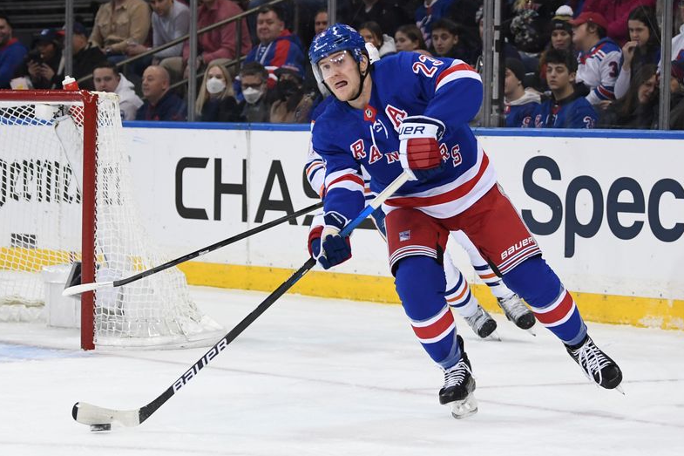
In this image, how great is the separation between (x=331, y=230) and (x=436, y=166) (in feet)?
1.30

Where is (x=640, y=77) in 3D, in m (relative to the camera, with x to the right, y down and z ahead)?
(1.29, -0.65, 10.73)

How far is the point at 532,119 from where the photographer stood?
11.4 meters

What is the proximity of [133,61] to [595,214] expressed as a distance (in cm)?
477

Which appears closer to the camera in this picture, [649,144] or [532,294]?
[532,294]

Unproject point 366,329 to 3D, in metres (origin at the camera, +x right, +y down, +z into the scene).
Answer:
(0.11, 0.44, 10.73)

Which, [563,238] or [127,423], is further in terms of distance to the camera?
[563,238]

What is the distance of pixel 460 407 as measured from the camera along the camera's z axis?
6906 millimetres

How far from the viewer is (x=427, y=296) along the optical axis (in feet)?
22.1

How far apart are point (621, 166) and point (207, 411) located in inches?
153

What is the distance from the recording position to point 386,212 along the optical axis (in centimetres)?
729

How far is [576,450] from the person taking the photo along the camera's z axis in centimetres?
622

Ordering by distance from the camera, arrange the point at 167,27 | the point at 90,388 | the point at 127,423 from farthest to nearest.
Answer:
the point at 167,27 > the point at 90,388 > the point at 127,423

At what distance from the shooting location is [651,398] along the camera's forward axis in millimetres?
7691

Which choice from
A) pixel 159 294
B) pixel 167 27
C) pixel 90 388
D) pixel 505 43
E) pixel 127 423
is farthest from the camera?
pixel 167 27

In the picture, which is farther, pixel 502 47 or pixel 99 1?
pixel 99 1

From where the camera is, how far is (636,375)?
8500mm

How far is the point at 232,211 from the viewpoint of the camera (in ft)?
43.4

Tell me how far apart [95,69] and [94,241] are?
5.70 meters

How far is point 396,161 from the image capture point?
273 inches

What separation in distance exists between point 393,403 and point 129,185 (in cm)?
273

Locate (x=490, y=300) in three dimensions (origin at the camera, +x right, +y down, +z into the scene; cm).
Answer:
(69, 34, 1154)

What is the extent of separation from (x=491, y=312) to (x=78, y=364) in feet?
10.4
